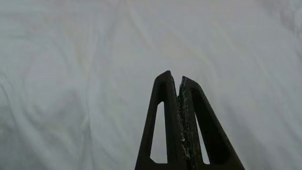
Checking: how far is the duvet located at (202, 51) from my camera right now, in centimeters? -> 44.9 centimeters or so.
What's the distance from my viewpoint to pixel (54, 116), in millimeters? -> Around 437 millimeters.
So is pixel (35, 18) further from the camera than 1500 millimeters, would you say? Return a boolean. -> False
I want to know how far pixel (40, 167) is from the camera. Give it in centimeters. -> I'd say 44.1 centimeters.
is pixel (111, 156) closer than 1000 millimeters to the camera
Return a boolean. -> True
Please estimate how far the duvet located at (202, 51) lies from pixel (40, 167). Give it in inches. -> Approximately 13.3 inches.
